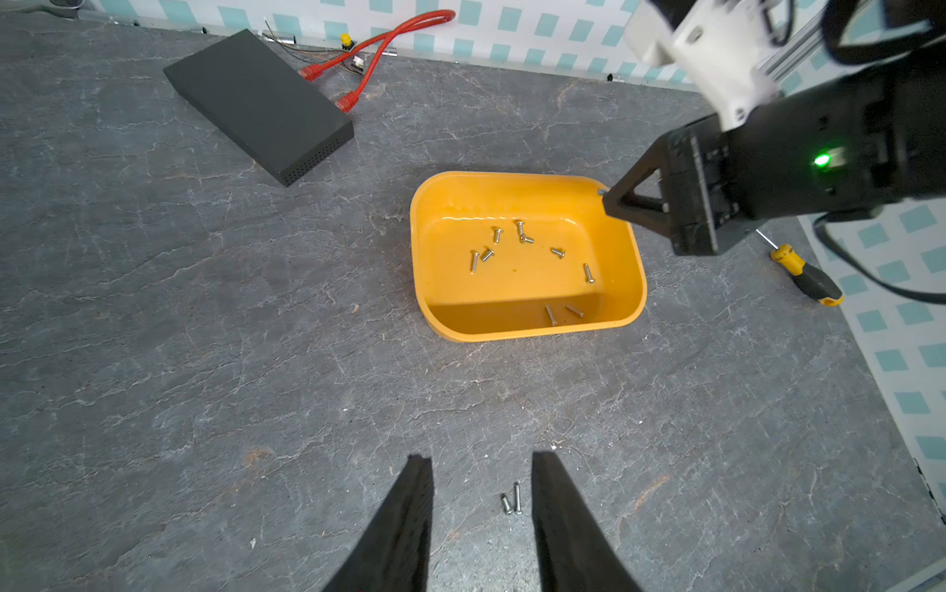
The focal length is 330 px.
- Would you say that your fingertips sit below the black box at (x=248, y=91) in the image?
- Yes.
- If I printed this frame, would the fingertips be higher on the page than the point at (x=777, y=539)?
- Yes.
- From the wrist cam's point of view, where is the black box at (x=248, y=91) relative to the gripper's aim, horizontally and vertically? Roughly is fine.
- Translate 242 mm left and 104 mm up.
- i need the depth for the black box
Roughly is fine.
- The depth is 351 mm.
